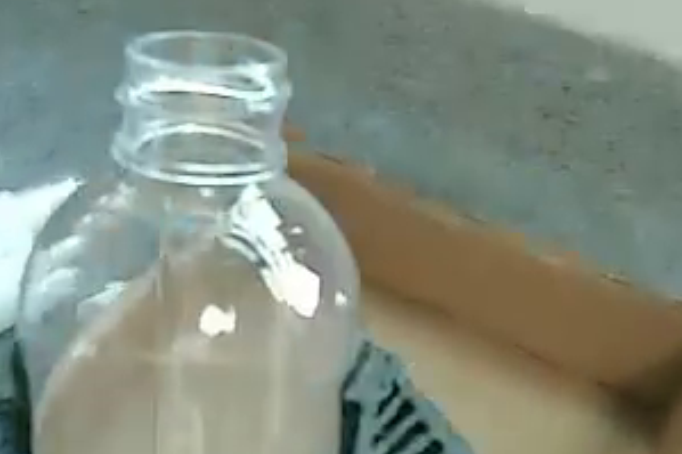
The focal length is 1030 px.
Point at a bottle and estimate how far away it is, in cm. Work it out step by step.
Pixel: (188, 302)
Edges: (28, 378), (343, 378)
Size in pixels = 343 - 28 = 315 px
Actual size ≈ 3.5 cm
Distance = focal length * actual size / size in pixels = 1030 * 3.5 / 315 = 11.4 cm
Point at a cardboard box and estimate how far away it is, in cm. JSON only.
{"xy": [589, 384], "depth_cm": 31.6}
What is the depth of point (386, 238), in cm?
32.8
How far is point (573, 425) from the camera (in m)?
0.305
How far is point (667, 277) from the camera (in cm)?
35.5
